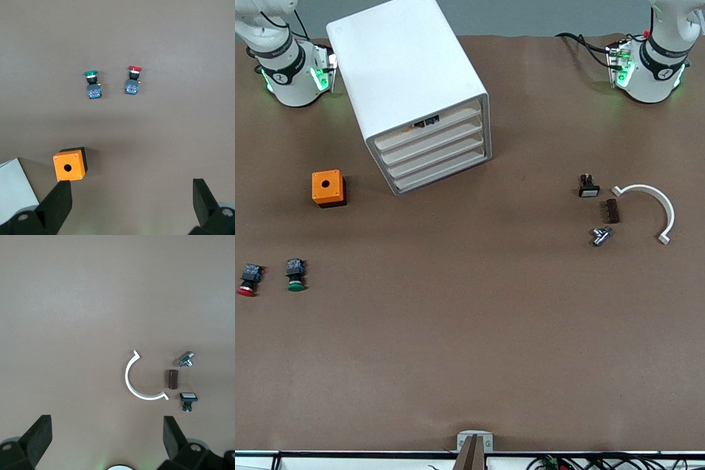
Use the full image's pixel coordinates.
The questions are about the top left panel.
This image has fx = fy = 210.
Quick one: is the orange box at (70, 164) under 5 cm wide?
=> no
How far is the orange box at (70, 164) from where the picture was taken?
=> 57.7 cm.
